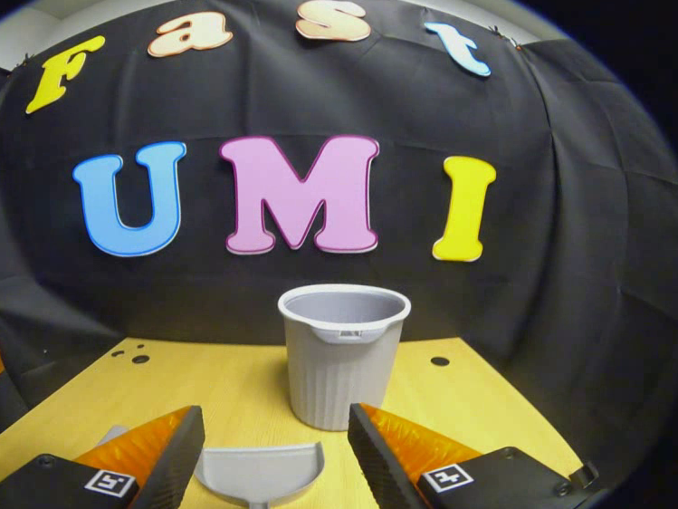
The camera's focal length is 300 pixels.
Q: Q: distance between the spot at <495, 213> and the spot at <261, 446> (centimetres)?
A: 72.1 cm
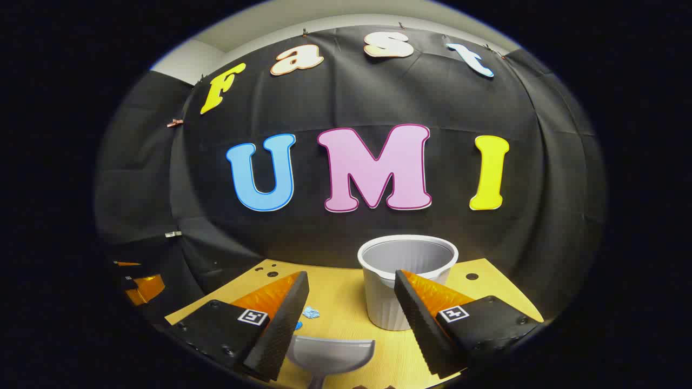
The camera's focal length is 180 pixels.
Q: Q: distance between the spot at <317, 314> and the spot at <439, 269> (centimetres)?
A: 38.4 cm
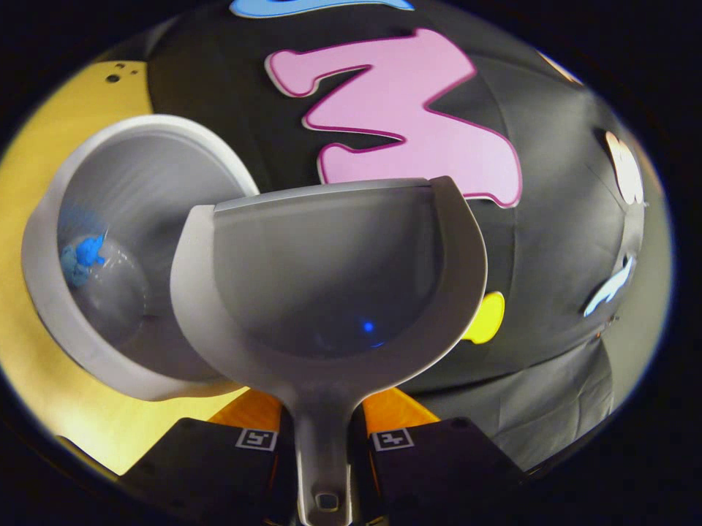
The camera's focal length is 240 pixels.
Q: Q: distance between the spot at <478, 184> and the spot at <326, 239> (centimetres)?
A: 35.1 cm
